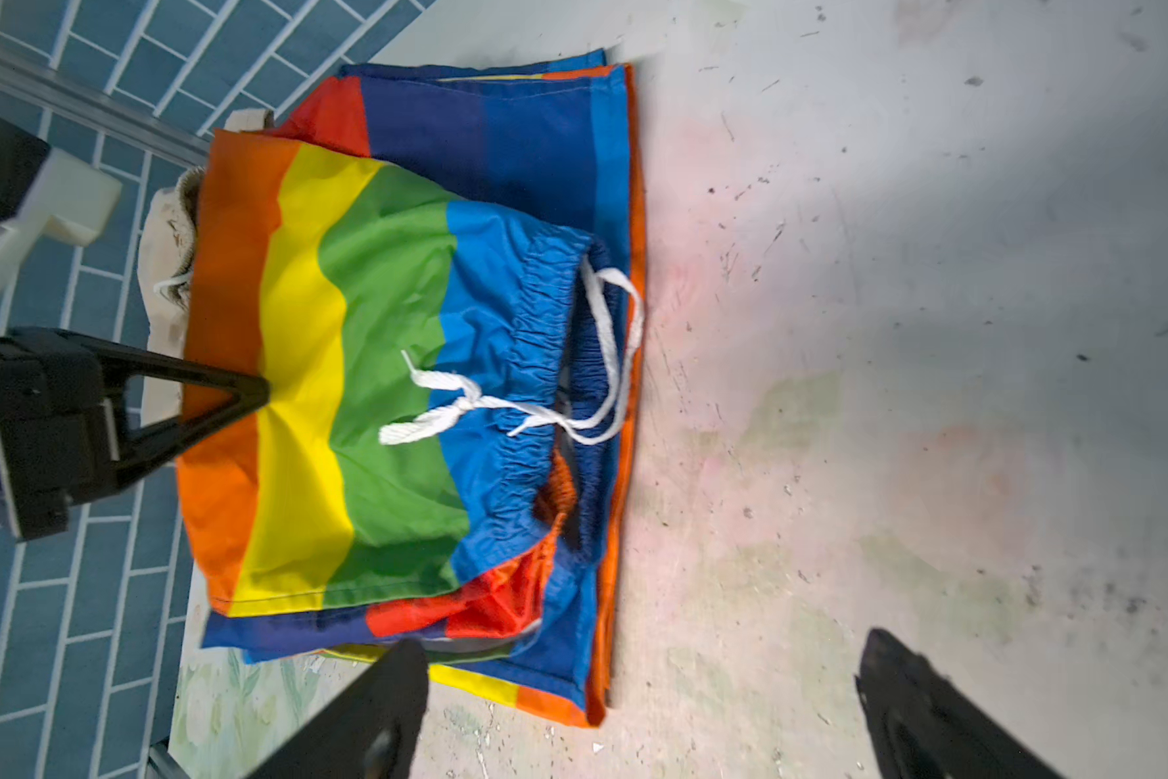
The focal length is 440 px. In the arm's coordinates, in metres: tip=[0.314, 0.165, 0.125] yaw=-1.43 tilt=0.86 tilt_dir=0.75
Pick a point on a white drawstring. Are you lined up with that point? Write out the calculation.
White drawstring: pixel (438, 419)
Spot straight below the gripper: (779, 577)
Gap right in the image: about -0.124 m
Gap up in the image: about 0.064 m
Image right, in the arm's axes = (cos(yaw), sin(yaw)) = (cos(-1.43), sin(-1.43)) = (0.140, -0.990)
Image up, in the arm's axes = (-sin(yaw), cos(yaw)) = (0.990, 0.140)
Move = gap right * image right + gap up * image up = -0.124 * (0.140, -0.990) + 0.064 * (0.990, 0.140) = (0.046, 0.132) m
Goal = tip + move = (0.314, 0.165) + (0.046, 0.132) = (0.360, 0.297) m
Distance to move = sqrt(0.046^2 + 0.132^2) = 0.140 m
Lined up (within 0.02 m)? 0.140 >= 0.02, so no
